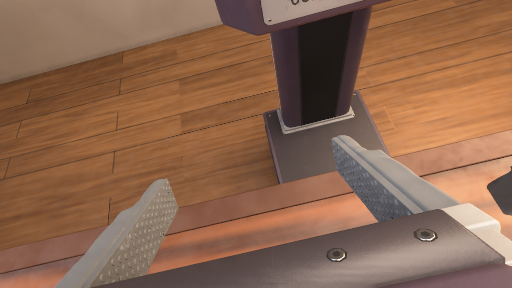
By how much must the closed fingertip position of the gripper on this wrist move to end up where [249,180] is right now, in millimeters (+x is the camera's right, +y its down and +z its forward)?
(-27, 144, 1055)

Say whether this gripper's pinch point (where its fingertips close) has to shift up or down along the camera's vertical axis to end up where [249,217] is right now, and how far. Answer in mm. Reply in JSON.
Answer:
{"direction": "down", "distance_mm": 95}

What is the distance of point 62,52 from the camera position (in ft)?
5.749

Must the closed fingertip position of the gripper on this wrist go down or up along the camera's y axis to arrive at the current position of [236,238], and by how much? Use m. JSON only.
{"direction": "down", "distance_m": 0.124}

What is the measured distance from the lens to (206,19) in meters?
1.739

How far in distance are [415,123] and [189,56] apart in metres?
1.298

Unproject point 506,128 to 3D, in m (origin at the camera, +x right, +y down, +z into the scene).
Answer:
(1.059, -0.065, 1.161)

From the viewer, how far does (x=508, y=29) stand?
1400 mm

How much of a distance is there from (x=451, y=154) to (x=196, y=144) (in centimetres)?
112.9

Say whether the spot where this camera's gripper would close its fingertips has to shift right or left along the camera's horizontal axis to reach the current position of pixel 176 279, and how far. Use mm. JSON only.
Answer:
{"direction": "left", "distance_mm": 18}

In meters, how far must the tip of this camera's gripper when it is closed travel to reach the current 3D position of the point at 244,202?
0.266

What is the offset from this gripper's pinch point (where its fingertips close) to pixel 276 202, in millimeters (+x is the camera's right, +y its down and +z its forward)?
(35, 71, 247)

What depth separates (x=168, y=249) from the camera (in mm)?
429

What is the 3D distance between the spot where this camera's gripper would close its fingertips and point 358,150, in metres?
0.071

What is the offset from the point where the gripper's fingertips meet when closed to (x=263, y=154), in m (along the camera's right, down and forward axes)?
(0.038, 0.029, 1.106)

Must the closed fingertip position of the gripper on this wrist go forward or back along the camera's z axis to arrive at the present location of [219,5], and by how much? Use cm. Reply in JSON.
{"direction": "forward", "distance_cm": 15.2}

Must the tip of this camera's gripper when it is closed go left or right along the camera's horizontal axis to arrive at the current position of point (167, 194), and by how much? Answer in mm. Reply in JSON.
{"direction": "left", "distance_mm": 54}

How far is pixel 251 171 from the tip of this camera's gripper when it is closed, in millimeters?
1080

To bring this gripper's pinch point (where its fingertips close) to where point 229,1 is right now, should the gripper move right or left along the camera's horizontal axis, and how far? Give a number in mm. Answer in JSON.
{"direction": "left", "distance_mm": 28}
